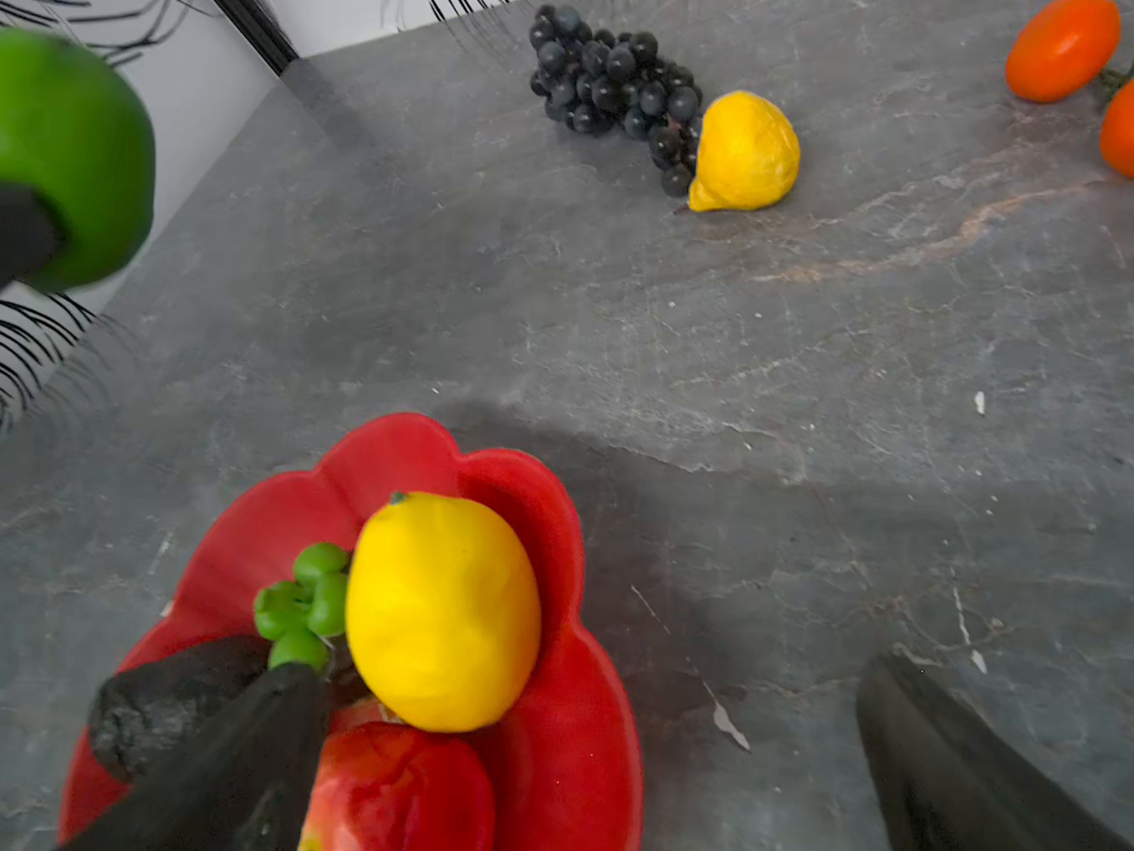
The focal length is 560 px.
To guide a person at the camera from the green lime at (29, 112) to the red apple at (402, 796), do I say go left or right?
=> right
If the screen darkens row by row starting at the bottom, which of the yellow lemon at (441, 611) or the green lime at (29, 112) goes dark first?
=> the yellow lemon
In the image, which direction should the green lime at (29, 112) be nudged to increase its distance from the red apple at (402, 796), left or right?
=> left
